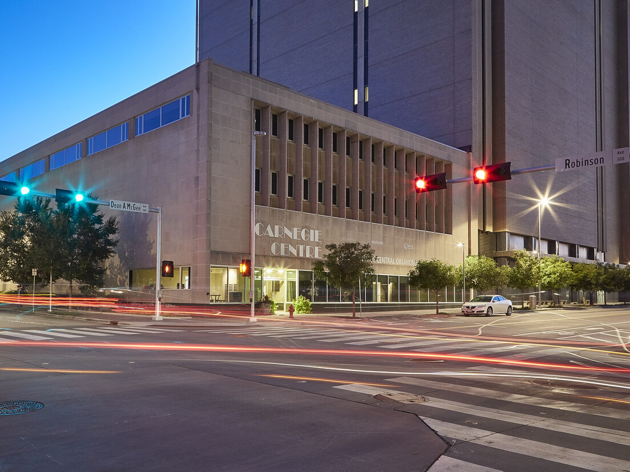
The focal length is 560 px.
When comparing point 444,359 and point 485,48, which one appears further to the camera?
point 485,48

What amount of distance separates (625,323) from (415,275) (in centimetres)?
1794

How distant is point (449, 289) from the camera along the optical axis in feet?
200

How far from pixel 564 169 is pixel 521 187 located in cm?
5215

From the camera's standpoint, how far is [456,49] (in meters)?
64.6

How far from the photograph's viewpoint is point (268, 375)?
11834mm

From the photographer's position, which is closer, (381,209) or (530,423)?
(530,423)

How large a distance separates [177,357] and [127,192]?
34453 millimetres

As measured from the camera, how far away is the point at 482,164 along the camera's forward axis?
64.8m

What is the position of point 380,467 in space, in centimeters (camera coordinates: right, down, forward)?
(67, 240, 582)

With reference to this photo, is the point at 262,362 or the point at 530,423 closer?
the point at 530,423

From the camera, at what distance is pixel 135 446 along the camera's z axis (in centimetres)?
652

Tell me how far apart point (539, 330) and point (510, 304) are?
680 inches

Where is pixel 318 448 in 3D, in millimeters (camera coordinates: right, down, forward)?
(46, 2454, 6480)

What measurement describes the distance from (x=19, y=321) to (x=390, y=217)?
34.3 meters

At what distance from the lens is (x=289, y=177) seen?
45.2m

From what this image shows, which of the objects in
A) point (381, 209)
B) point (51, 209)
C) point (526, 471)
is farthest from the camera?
point (381, 209)

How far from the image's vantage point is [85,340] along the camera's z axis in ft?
63.3

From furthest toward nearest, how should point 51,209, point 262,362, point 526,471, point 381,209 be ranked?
point 381,209
point 51,209
point 262,362
point 526,471

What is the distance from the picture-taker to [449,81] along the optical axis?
2569 inches

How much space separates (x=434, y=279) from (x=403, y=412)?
41.1 metres

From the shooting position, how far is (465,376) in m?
12.1

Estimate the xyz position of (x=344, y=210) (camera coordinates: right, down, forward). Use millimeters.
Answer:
(2591, -2240, 49002)
